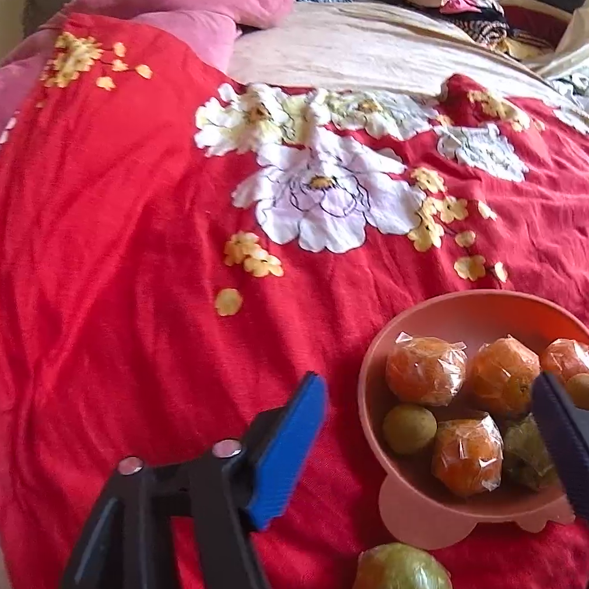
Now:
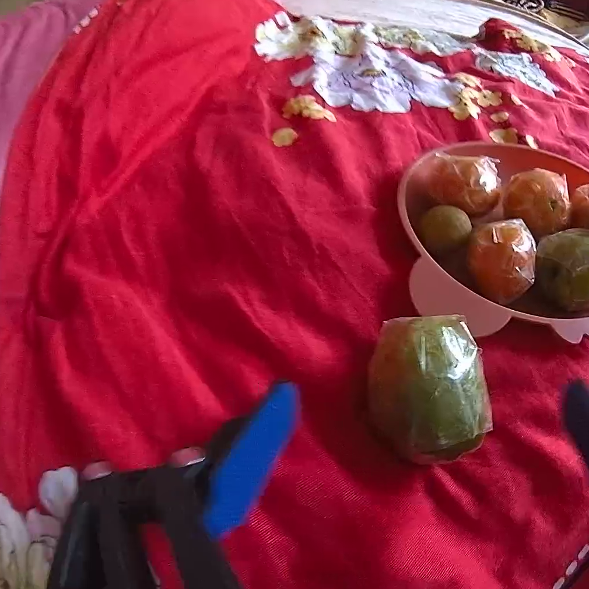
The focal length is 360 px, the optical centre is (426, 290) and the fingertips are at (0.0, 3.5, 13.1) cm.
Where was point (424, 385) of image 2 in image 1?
out of view
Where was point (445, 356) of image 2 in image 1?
out of view
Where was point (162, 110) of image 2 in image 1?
[95, 254]
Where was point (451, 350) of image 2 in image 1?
out of view
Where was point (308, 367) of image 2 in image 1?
[298, 584]
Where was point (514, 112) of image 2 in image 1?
[481, 230]
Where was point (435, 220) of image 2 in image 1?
[398, 429]
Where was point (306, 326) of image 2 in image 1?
[289, 548]
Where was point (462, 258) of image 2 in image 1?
[428, 463]
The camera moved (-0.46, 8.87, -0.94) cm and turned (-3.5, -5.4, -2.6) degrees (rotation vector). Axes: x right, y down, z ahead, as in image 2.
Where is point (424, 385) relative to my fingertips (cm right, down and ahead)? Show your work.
Same point in image 1: out of view, so can't triangulate
Depth ~ 11.0 cm
Right of the camera = (x - centre x) * depth / focal length = (424 - 426) * 11.0 / 360 = -0.1 cm
Down from the camera = (y - centre y) * depth / focal length = (385 - 290) * 11.0 / 360 = 2.9 cm
Offset = (right, down, depth) - fingertips = (-0.1, 2.9, 11.0) - (0.0, 3.5, 13.1) = (-0.1, -0.6, -2.1) cm
Between the fingers? maybe
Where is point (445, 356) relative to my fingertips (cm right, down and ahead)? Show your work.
Same point in image 1: out of view, so can't triangulate
Depth ~ 11.5 cm
Right of the camera = (x - centre x) * depth / focal length = (445 - 426) * 11.5 / 360 = 0.6 cm
Down from the camera = (y - centre y) * depth / focal length = (356 - 290) * 11.5 / 360 = 2.1 cm
Offset = (right, down, depth) - fingertips = (0.6, 2.1, 11.5) - (0.0, 3.5, 13.1) = (0.6, -1.4, -1.6) cm
Between the fingers? maybe
